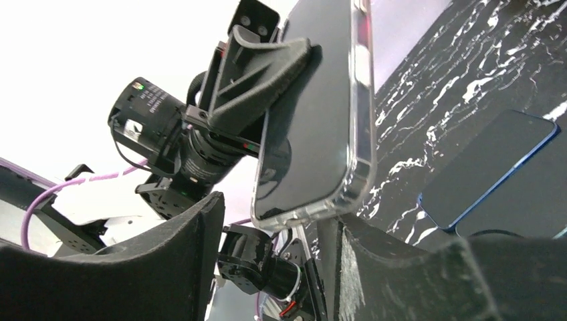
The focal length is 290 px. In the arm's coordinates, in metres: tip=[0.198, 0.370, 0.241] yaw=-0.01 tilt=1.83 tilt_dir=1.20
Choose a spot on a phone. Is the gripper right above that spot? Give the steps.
Phone: pixel (518, 132)
Spot straight below the gripper: (268, 197)
Offset right in the image: about 0.141 m
Offset up in the image: about 0.149 m
Image right, in the arm's axes = (cos(yaw), sin(yaw)) = (cos(-0.01), sin(-0.01)) = (1.000, -0.010)
Image up, in the arm's axes = (-sin(yaw), cos(yaw)) = (0.010, 1.000)
Move = offset right * image right + offset up * image up = 0.141 * (1.000, -0.010) + 0.149 * (0.010, 1.000) = (0.142, 0.148) m
Goal = tip + move = (0.198, 0.370) + (0.142, 0.148) = (0.340, 0.518) m
Length of the move = sqrt(0.142^2 + 0.148^2) = 0.205 m
Lined up (within 0.02 m)? 0.205 >= 0.02, so no
